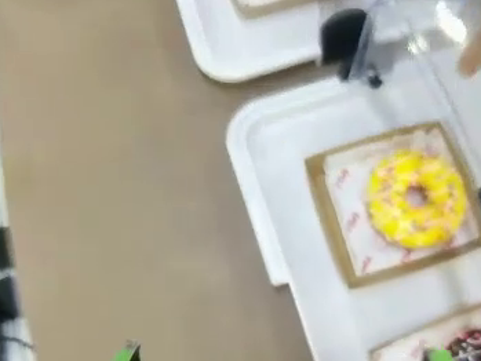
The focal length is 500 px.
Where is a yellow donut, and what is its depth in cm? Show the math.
Position in the image: (426, 221)
Edges: (368, 186), (463, 215)
Apparent span = sqrt((463 - 368)^2 + (215 - 186)^2) = 99 px
Physical span: about 9.4 cm
Distance = focal length * physical span / apparent span = 500 * 9.4 / 99 = 47.5 cm
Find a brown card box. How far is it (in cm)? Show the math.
Position in the image: (328, 217)
Edges: (323, 225), (470, 178)
Apparent span = sqrt((470 - 323)^2 + (225 - 178)^2) = 154 px
Physical span: about 14.9 cm
Distance = focal length * physical span / apparent span = 500 * 14.9 / 154 = 48.4 cm
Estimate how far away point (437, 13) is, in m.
0.33
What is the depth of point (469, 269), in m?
0.45
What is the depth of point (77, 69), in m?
0.54
